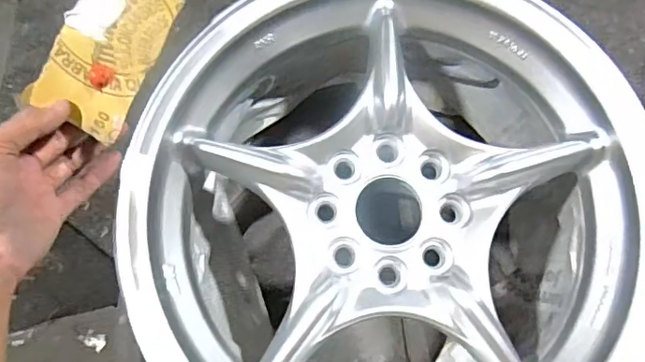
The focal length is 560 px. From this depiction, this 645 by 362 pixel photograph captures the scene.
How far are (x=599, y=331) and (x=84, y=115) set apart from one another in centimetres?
40.7

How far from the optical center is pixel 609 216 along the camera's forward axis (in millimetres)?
442

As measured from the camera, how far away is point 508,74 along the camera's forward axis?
490mm

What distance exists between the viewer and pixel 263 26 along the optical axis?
0.468m

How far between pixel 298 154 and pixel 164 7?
0.482 feet

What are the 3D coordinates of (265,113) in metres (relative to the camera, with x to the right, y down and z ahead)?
(-0.061, -0.072, 0.589)

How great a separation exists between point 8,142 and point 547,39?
1.291 feet

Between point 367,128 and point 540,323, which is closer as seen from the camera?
point 367,128

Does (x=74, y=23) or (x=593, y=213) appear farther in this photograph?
(x=593, y=213)

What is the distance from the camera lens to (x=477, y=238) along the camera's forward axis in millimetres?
429

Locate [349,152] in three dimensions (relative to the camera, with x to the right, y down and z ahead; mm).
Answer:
(22, -24, 450)

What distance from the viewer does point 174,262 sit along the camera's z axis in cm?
43.9

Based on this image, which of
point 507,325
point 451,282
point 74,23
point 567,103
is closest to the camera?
point 74,23

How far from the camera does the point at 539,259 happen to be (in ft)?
1.845

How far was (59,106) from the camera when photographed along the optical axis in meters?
0.372

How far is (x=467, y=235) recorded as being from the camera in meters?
0.432

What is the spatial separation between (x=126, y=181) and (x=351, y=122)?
7.04 inches

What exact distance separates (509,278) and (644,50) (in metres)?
0.509

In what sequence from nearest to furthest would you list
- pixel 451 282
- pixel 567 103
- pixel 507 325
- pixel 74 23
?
pixel 74 23
pixel 451 282
pixel 567 103
pixel 507 325

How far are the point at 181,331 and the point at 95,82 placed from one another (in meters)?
0.189

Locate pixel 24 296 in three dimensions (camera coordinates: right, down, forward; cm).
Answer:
(-38.7, 15.1, 72.6)

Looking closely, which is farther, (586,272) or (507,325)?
(507,325)

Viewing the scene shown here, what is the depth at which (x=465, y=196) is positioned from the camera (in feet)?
1.448
